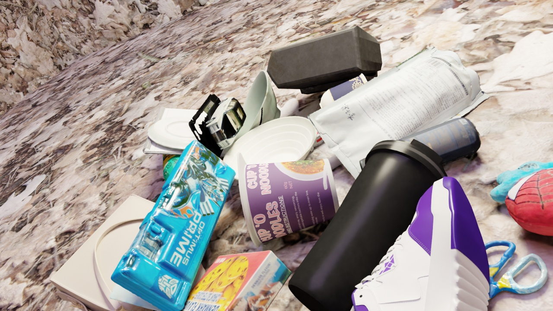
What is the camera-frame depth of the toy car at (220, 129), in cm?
77.9
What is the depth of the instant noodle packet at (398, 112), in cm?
64.3
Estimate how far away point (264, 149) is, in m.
0.669
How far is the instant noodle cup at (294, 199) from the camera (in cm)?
55.9
